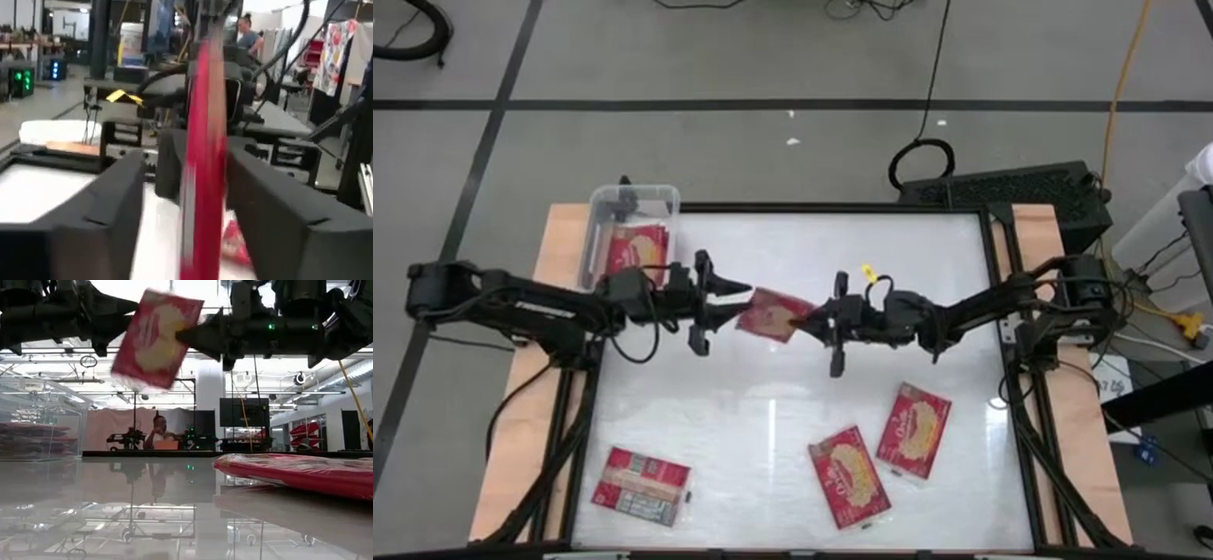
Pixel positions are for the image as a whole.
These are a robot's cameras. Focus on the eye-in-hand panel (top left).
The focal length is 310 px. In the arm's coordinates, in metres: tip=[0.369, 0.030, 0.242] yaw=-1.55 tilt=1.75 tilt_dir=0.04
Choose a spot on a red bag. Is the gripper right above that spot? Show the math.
Red bag: pixel (205, 157)
Going straight down, the gripper lands at: (186, 166)
Offset right in the image ≈ 0.005 m
Offset up in the image ≈ -0.010 m (measured parallel to the ground, though from here the point appears above the landing spot)
Image right, in the arm's axes = (cos(yaw), sin(yaw)) = (cos(-1.55), sin(-1.55)) = (0.021, -1.000)
Image up, in the arm's axes = (-sin(yaw), cos(yaw)) = (1.000, 0.021)
Move = offset right × image right + offset up × image up = 0.005 × (0.021, -1.000) + (-0.010) × (1.000, 0.021) = (-0.010, -0.005) m
Goal = tip + move = (0.369, 0.030) + (-0.010, -0.005) = (0.359, 0.025) m
Distance to move = √((-0.010)² + (-0.005)²) = 0.011 m
Lined up (within 0.02 m)? 0.011 < 0.02, so yes
